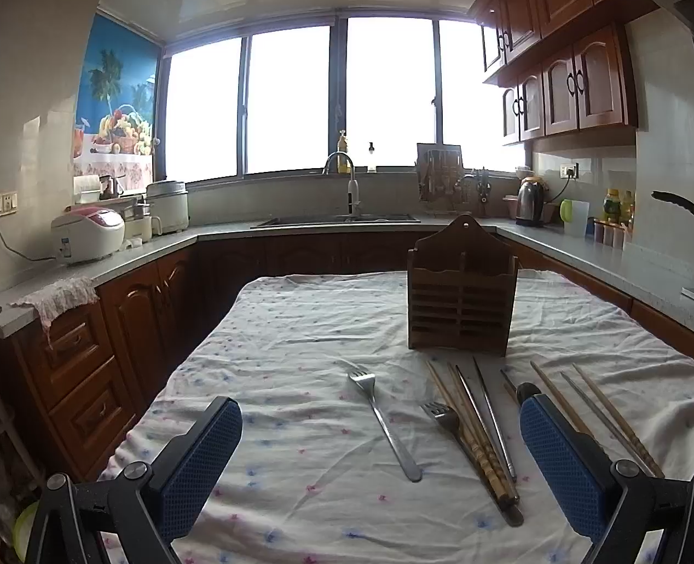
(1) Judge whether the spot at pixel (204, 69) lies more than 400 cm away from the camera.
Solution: Nope.
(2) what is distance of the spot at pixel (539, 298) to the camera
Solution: I'd estimate 66.7 cm.
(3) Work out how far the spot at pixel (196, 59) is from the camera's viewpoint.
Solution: That's 200.3 cm.
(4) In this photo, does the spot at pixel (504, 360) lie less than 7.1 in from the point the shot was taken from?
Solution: Nope.
